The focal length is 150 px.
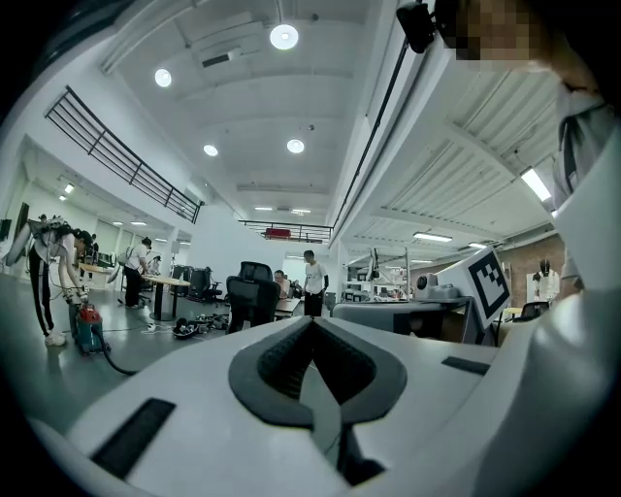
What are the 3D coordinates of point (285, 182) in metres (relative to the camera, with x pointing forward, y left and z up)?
(7.125, 1.264, 3.275)

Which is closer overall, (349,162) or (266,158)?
(349,162)

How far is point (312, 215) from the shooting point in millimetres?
9880

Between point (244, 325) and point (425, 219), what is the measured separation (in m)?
3.729

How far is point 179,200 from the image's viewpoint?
4369mm

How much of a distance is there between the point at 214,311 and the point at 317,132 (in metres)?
6.257

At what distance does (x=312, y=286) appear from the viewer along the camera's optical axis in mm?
3021

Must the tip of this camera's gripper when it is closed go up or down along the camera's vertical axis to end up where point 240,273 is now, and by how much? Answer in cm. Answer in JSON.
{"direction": "down", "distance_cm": 20.3}

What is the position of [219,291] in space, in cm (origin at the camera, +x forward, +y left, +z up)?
(407.0, 283.4, -143.5)

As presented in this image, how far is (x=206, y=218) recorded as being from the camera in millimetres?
5208

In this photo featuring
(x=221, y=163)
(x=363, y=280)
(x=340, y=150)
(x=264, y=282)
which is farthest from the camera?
(x=221, y=163)

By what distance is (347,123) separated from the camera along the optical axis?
147.14 inches

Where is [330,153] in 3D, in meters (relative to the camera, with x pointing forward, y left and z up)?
(5.057, -0.759, 3.518)

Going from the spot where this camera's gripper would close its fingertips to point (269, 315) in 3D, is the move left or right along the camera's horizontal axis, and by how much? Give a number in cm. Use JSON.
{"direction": "left", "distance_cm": 37.4}

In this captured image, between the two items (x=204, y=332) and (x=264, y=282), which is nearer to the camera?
(x=264, y=282)

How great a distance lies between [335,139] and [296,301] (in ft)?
16.827

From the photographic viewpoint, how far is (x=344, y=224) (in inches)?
140.38

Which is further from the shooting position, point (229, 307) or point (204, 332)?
point (229, 307)

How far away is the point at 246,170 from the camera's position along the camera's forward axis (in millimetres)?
6256

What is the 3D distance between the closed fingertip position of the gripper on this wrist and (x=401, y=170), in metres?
1.971

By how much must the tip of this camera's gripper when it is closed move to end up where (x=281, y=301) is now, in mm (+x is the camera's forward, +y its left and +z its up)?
(2251, 489, -882)

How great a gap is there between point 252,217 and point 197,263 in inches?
216.67

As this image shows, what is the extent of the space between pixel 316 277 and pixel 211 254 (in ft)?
13.765

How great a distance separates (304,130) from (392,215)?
3.976 m

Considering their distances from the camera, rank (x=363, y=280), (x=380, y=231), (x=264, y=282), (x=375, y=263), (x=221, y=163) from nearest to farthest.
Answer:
1. (x=264, y=282)
2. (x=375, y=263)
3. (x=363, y=280)
4. (x=380, y=231)
5. (x=221, y=163)

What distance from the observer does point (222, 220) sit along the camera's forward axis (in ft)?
17.087

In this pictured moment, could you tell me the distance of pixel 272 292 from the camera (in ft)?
3.931
